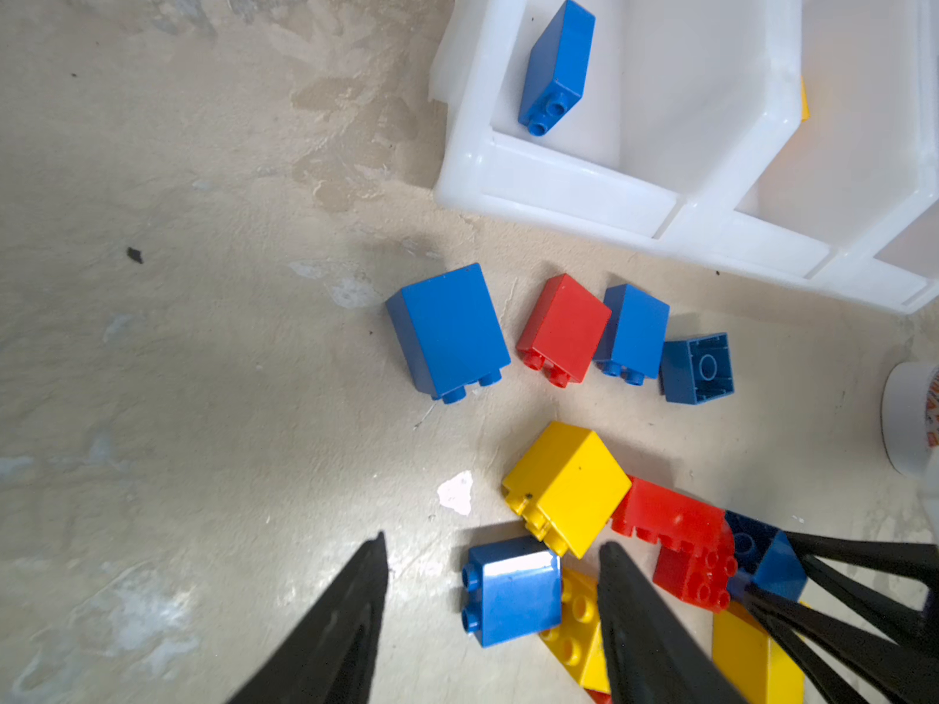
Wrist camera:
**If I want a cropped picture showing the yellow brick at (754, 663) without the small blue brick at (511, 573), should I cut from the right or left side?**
left

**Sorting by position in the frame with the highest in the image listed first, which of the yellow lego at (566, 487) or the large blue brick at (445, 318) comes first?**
the large blue brick

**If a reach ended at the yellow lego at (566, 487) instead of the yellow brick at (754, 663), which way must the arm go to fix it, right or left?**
right

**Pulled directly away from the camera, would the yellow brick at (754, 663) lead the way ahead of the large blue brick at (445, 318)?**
yes

